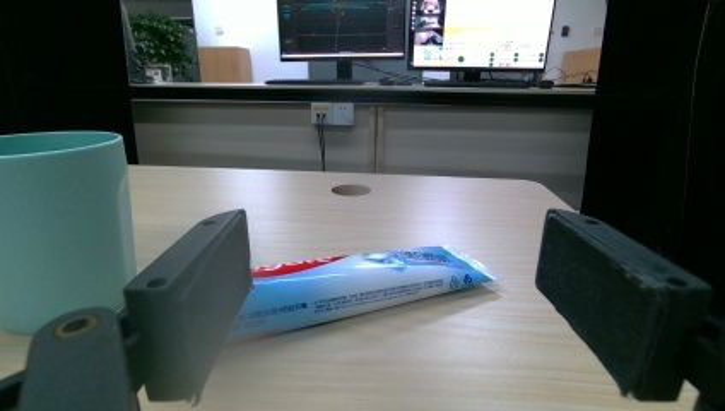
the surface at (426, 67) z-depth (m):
1.66
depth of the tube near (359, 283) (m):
0.21
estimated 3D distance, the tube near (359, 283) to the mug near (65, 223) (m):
0.16
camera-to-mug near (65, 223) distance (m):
0.19
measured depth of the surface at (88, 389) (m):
0.05
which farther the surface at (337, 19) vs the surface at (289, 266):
surface at (337, 19)
